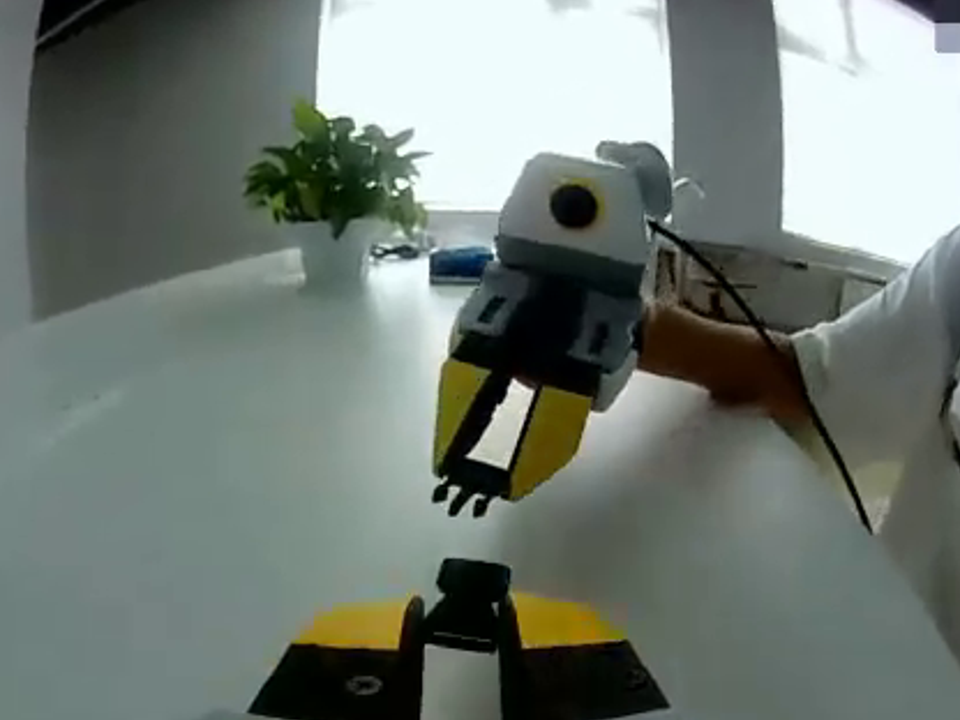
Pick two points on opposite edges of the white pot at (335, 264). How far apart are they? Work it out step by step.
True size ≈ 13.4 cm
Edges: (302, 257), (369, 254)
Apparent size = √((369 - 302)² + (257 - 254)²) = 67 px
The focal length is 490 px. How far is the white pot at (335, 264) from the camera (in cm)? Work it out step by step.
Distance = focal length · true size / apparent size = 490 · 13.4 / 67 = 98.0 cm
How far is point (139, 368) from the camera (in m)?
0.47
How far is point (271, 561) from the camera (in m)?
0.21
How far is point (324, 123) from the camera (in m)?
0.90
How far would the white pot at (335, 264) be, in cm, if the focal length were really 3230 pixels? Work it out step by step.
Distance = focal length · true size / apparent size = 3230 · 13.4 / 67 = 646.0 cm
